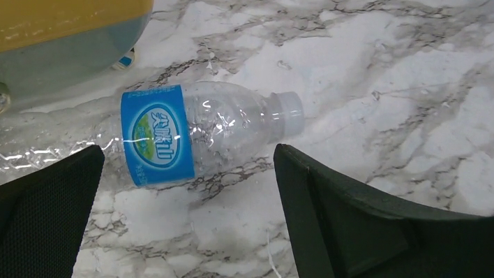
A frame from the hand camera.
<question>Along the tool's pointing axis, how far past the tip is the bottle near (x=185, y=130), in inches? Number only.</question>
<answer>1.1</answer>
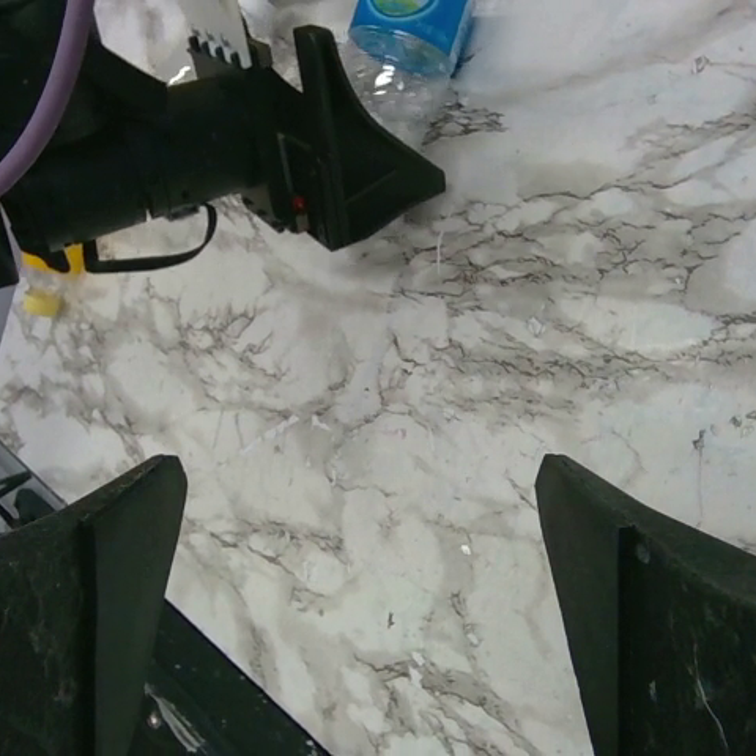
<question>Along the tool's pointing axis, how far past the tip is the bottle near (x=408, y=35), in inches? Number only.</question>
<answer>11.9</answer>
